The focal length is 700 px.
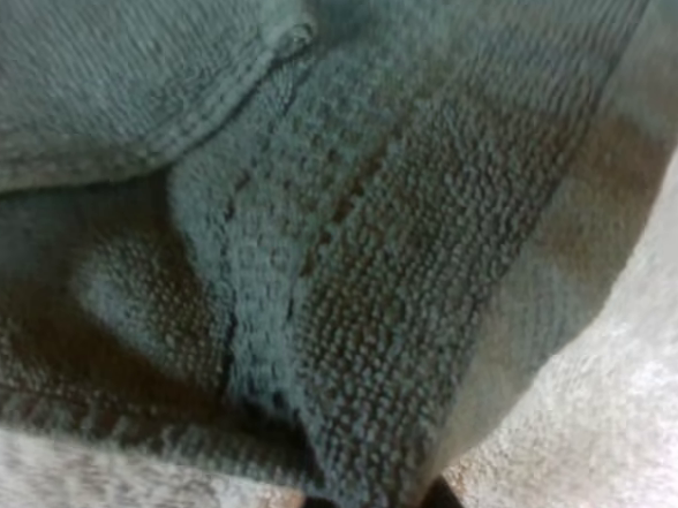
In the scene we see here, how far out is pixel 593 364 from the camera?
0.183 m

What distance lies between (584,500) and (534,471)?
15mm

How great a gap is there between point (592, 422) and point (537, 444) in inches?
0.60

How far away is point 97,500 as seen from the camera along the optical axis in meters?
0.180

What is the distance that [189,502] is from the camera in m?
0.178

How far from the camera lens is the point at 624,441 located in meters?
0.184

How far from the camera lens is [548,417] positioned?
0.184 meters

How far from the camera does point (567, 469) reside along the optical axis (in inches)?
7.23

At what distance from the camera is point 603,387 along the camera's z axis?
0.183m

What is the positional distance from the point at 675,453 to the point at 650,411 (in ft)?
0.042

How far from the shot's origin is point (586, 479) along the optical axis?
0.184 meters

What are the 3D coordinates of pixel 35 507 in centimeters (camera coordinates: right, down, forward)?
(-7.8, 6.5, 18.0)

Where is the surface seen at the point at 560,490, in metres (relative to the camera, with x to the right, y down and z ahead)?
(0.058, 0.062, 0.184)

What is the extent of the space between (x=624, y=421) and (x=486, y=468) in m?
0.038

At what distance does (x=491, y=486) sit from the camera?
184 millimetres

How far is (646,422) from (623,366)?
0.016 m

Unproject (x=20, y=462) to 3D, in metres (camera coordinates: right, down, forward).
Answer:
(-0.081, 0.053, 0.180)
